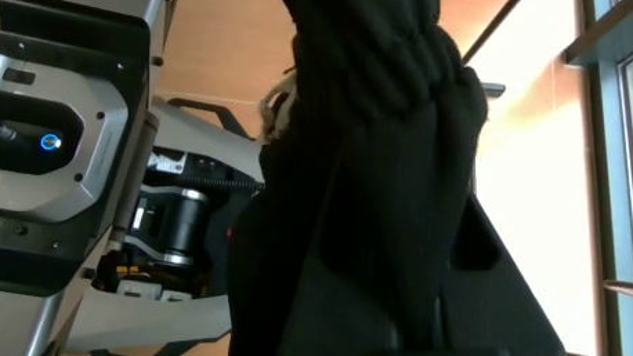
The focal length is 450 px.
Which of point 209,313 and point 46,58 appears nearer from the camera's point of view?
point 46,58

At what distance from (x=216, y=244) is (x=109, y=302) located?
0.245 metres

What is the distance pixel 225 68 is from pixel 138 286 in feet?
2.241

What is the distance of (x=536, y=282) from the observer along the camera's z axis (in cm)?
130.2

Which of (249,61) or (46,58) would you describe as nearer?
(46,58)

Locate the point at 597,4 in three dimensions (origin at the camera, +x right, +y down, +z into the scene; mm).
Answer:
(1018, -628, 1471)

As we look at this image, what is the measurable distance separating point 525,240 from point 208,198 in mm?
951

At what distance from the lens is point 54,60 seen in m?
0.458

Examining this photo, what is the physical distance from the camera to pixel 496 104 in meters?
1.427

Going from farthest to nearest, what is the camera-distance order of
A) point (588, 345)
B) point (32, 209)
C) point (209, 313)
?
point (588, 345), point (209, 313), point (32, 209)

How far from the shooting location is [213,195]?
1.089 meters

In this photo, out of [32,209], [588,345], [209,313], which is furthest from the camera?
[588,345]

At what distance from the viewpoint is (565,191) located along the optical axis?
137.4 cm

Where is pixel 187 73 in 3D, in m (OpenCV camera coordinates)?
(-0.392, -0.322, 1.377)

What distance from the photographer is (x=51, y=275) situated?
416 millimetres

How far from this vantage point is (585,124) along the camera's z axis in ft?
4.701

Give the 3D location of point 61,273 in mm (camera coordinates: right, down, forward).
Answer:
(-225, 84, 417)

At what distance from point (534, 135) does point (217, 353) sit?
1174mm

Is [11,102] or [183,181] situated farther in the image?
[183,181]

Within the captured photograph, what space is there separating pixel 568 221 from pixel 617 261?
6.89 inches

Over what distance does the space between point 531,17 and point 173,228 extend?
1399 mm

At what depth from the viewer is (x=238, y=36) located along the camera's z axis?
1.415 meters

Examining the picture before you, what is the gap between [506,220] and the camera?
1.346m
